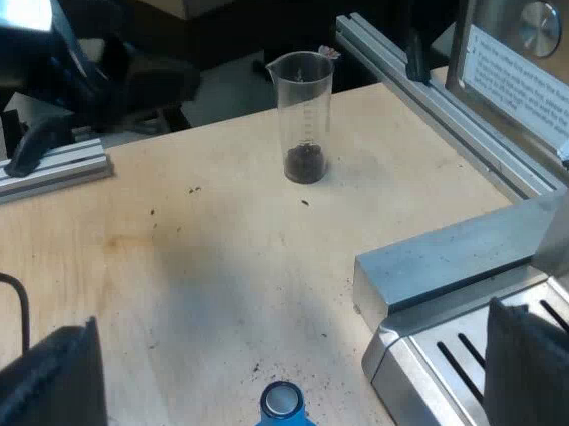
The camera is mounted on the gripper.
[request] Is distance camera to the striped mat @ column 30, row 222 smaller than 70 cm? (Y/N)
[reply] This photo doesn't show any striped mat.
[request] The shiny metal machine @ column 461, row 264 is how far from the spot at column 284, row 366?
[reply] 14.4 cm.
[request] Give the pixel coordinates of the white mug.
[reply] I can't find the white mug in this picture.
